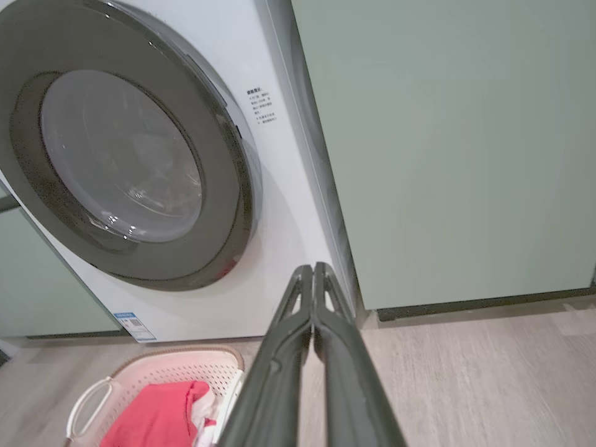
Question: Nearer to camera: the point at x=411, y=226, or the point at x=111, y=200? Use a full sentence.
Answer: Of the point at x=411, y=226 and the point at x=111, y=200, the one in front from the camera's view is the point at x=411, y=226.

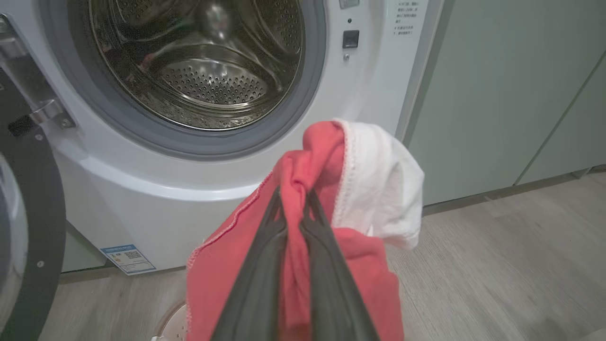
Question: Nearer to camera: the point at x=111, y=83, or the point at x=477, y=264? Use a full sentence.
Answer: Of the point at x=111, y=83 and the point at x=477, y=264, the one in front from the camera's view is the point at x=111, y=83.

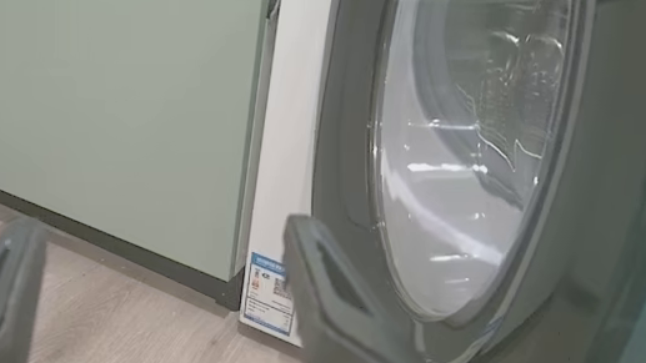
Question: Nearer to camera: the point at x=248, y=170, or the point at x=65, y=313? Use a full sentence.
Answer: Of the point at x=248, y=170 and the point at x=65, y=313, the one in front from the camera's view is the point at x=248, y=170.

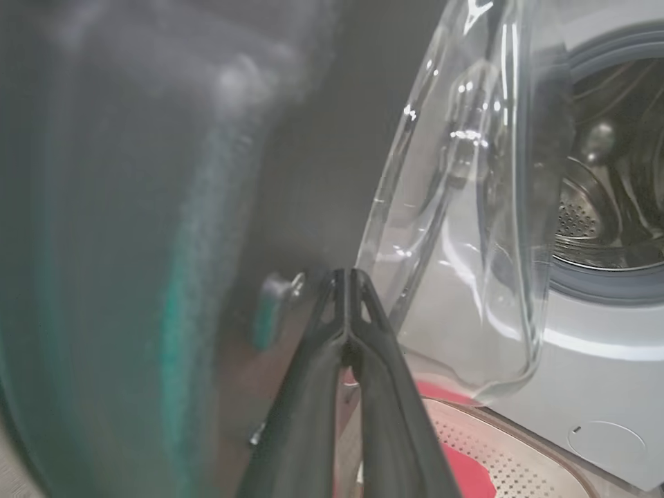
Question: Nearer to camera: the point at x=603, y=61, or the point at x=619, y=349? Use a full sentence.
Answer: Of the point at x=603, y=61 and the point at x=619, y=349, the one in front from the camera's view is the point at x=603, y=61.

